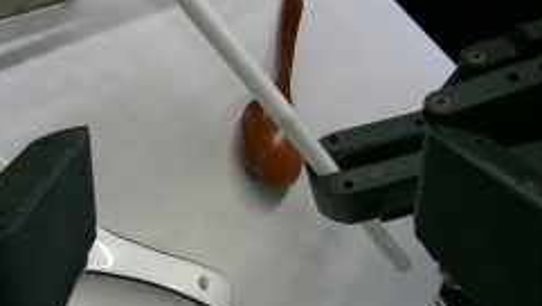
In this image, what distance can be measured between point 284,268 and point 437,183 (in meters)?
0.163

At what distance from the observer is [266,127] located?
0.265m

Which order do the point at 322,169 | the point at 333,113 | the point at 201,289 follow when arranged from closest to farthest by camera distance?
the point at 322,169, the point at 201,289, the point at 333,113

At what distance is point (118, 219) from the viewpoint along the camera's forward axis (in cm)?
20.5

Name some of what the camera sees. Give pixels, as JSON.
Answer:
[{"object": "brown wooden spoon", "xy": [273, 131]}, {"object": "stick", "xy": [192, 10]}]

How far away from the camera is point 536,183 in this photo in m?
0.078

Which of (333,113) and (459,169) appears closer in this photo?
(459,169)

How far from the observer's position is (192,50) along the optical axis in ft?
0.926

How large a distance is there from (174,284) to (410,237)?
0.182 metres

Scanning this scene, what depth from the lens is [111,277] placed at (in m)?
0.192

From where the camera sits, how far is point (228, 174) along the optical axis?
255mm

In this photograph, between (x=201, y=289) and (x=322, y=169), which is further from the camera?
(x=201, y=289)

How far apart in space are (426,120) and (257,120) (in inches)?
4.47

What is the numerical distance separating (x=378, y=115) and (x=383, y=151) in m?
0.212

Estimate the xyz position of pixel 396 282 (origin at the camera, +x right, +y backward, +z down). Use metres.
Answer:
(0.072, -0.296, 0.074)

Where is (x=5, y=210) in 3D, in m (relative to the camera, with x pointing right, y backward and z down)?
(-0.036, -0.063, 0.008)

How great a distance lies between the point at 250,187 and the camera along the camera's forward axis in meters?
0.260

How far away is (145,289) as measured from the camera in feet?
0.651
